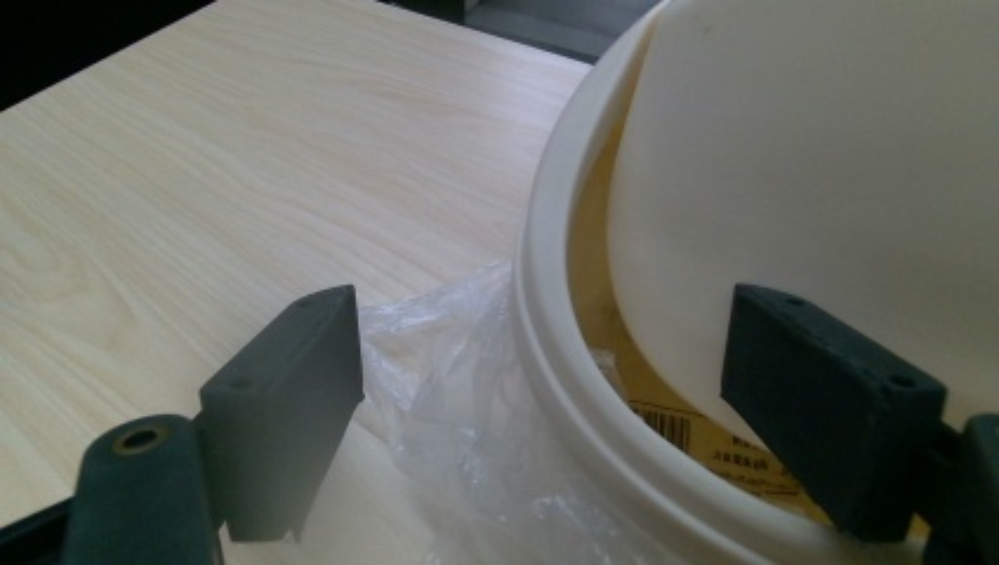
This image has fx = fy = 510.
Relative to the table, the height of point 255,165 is 0.0 centimetres.
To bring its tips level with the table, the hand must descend 13.3 centimetres.
